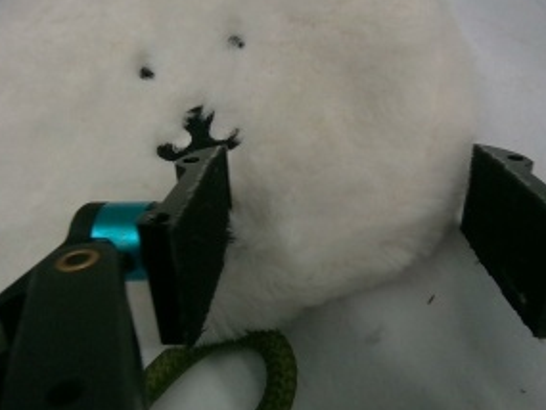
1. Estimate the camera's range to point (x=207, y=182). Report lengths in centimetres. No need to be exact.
~8 centimetres
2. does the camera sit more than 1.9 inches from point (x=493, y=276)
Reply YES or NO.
YES
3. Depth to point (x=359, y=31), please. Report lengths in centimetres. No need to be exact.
~9 centimetres
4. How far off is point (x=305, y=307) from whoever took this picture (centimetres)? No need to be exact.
~10 centimetres
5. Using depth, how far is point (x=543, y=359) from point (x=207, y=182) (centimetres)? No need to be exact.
~8 centimetres
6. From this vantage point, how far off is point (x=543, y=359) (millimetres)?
~84 millimetres
